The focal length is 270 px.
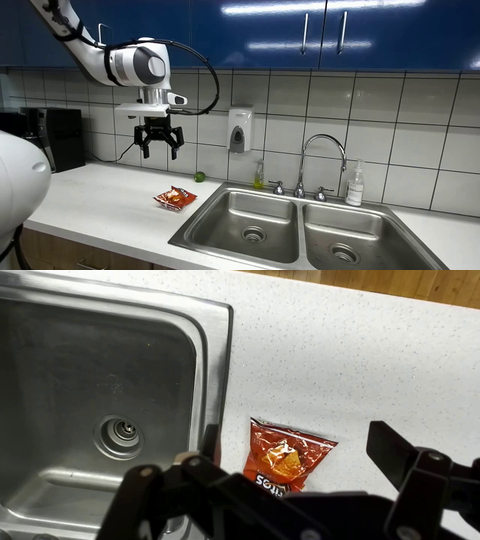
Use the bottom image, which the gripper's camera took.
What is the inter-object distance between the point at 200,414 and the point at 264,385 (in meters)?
0.11

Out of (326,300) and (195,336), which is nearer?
(326,300)

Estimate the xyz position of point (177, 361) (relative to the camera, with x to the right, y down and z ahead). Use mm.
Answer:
(-128, -78, 533)

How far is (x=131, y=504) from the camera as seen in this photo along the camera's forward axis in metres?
0.09

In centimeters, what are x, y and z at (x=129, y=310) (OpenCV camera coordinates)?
(-15.7, -12.7, 38.1)

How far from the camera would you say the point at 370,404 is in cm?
42.3

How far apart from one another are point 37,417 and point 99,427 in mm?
122

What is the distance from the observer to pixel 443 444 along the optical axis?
44.5 centimetres

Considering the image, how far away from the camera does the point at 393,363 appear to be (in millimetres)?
399

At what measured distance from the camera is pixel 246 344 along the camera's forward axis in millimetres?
395

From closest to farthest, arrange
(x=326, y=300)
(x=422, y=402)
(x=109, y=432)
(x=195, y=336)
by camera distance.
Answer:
(x=326, y=300), (x=195, y=336), (x=422, y=402), (x=109, y=432)

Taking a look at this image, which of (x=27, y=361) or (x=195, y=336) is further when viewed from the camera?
(x=27, y=361)

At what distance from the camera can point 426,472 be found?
0.310 feet

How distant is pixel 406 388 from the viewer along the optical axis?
41.2 centimetres

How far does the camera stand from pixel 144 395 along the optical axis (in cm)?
56.8

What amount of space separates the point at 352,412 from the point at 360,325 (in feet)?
0.44

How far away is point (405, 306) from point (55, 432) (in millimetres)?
703

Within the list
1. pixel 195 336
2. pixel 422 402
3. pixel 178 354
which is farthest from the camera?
pixel 178 354

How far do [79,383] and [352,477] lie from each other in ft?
1.84

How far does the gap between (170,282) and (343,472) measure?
406 mm

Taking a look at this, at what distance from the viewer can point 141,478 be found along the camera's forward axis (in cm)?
10.3

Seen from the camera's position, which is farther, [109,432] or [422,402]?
[109,432]

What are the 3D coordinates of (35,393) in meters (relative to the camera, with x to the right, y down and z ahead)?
(-0.423, -0.017, 0.559)
